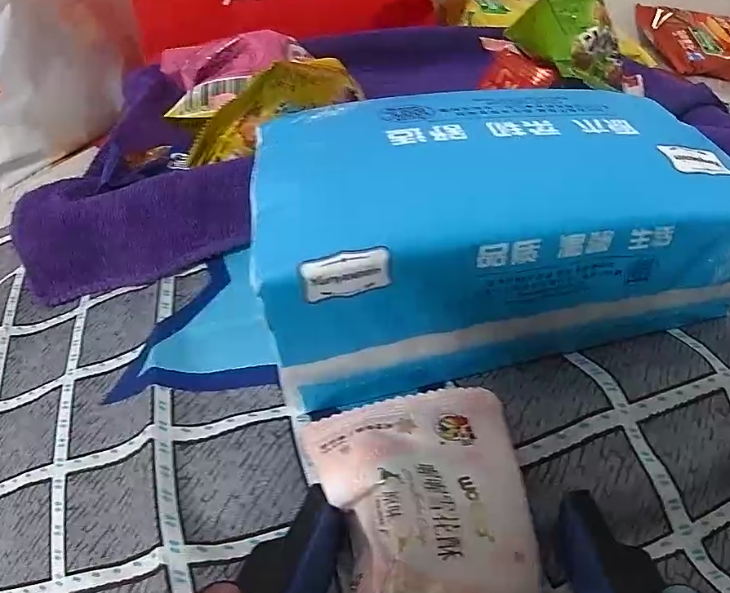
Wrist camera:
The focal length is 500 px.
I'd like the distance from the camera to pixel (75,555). Roughly 0.110 metres from the viewpoint.
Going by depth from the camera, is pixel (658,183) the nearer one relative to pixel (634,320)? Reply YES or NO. YES
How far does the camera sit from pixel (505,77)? About 0.236 metres from the camera.
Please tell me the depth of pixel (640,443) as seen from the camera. Its depth is about 0.118 metres.
